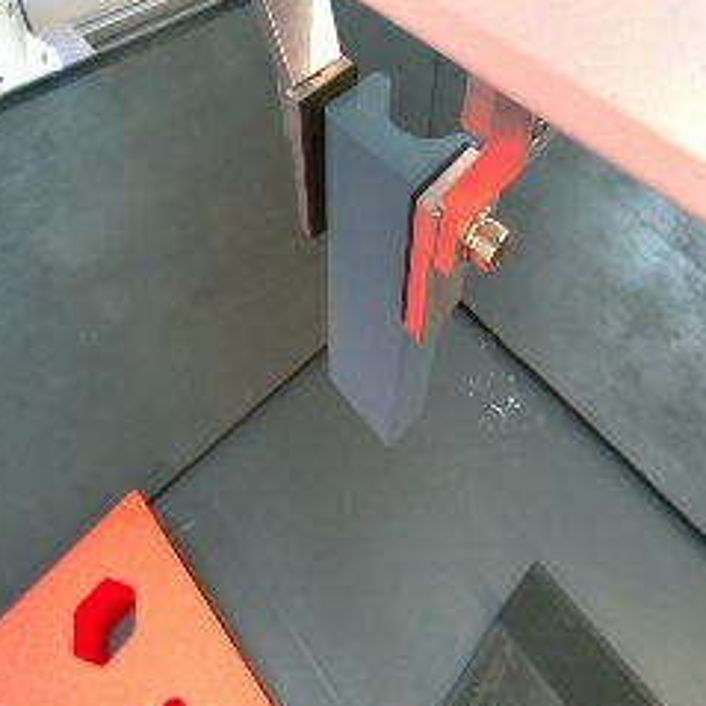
Operator: Estimate the true distance between point (4, 624) and point (175, 234).
Robot: 20.2 cm
Operator: Depth estimate for point (208, 190), please.
Robot: 33.8 cm
Operator: Find the distance between point (60, 494) and the camera.
Robot: 29.9 cm
